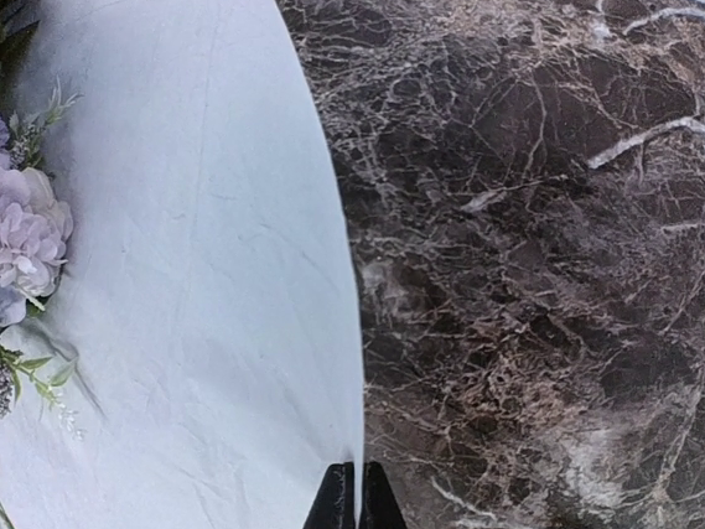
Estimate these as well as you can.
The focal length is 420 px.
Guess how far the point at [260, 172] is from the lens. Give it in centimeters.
approx. 13.2 cm
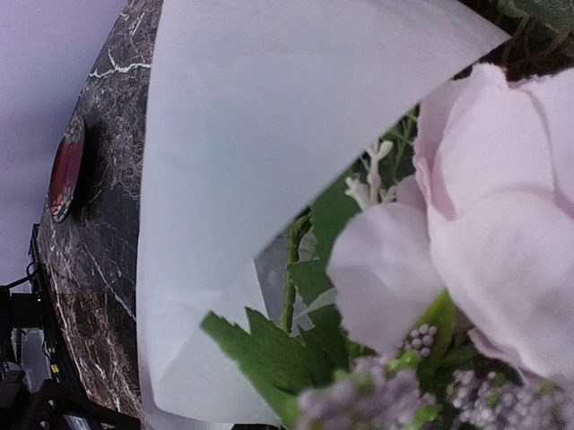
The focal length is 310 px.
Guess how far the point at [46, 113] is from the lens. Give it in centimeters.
approx. 42.6 cm
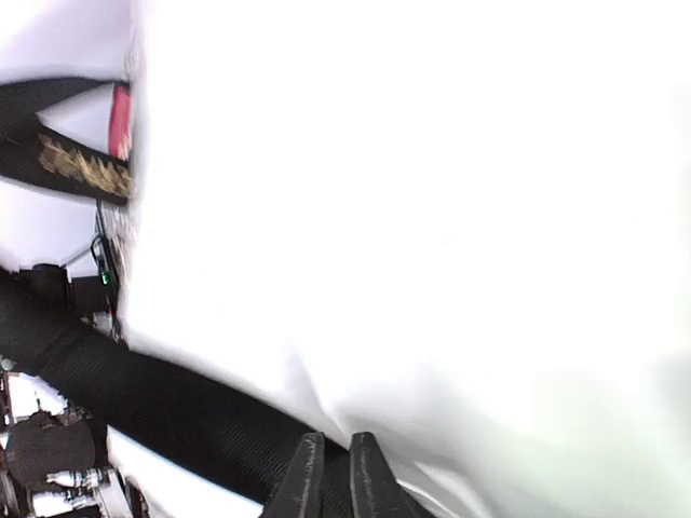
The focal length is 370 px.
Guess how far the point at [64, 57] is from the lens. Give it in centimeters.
approx. 39.1 cm
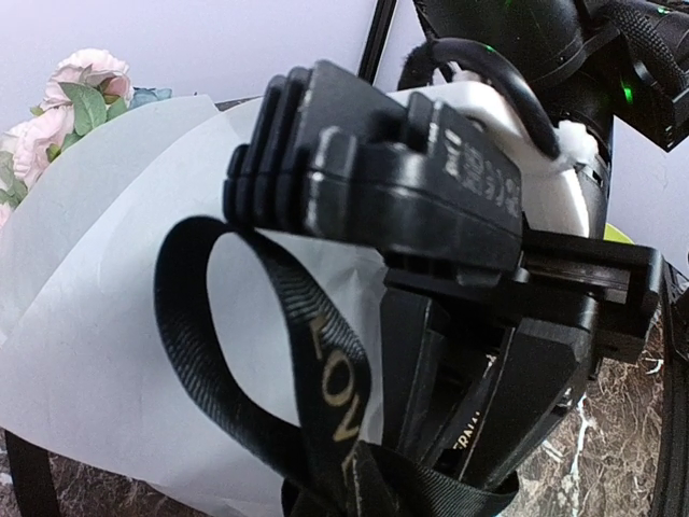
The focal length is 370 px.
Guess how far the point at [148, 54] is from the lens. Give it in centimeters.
approx. 41.5 cm
